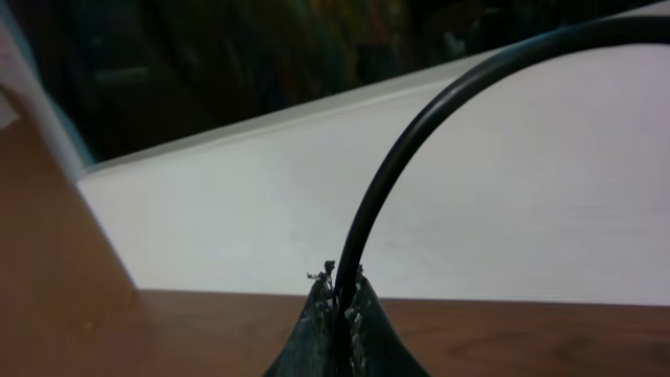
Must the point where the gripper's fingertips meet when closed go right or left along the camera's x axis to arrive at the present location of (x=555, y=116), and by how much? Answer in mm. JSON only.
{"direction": "right", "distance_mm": 277}

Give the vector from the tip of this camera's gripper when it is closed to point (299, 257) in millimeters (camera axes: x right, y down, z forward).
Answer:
(-65, 108, 597)

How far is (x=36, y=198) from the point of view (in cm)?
80.4

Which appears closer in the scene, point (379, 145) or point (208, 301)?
point (379, 145)

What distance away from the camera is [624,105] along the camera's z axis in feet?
1.27

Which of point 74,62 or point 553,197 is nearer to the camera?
point 553,197

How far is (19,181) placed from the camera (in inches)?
30.81

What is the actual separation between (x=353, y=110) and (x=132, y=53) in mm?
681

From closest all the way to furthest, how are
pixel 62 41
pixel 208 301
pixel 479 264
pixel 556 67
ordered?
1. pixel 556 67
2. pixel 479 264
3. pixel 208 301
4. pixel 62 41

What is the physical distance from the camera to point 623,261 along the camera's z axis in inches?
17.82

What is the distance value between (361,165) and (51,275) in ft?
2.67

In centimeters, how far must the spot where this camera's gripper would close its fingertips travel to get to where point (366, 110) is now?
44.8

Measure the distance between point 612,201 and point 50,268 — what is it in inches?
44.35

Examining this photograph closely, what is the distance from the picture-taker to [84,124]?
3.081 ft

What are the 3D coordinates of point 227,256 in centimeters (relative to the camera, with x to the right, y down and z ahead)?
(-23.8, 15.8, 77.4)

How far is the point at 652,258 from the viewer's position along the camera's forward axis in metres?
0.44

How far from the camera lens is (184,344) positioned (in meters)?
0.66

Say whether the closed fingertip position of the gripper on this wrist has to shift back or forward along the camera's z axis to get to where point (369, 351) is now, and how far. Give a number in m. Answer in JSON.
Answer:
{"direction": "back", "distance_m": 0.033}

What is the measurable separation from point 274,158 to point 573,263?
1.624ft

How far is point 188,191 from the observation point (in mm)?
739

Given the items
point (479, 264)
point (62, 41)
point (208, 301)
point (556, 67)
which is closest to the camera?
point (556, 67)

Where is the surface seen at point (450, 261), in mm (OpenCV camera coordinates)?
(193, 121, 551)

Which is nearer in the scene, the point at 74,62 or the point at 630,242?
the point at 630,242

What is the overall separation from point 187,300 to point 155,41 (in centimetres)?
64.5

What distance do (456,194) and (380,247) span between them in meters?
0.17

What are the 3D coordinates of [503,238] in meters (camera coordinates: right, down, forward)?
(0.255, 0.076, 0.503)

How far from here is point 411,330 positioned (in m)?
0.52
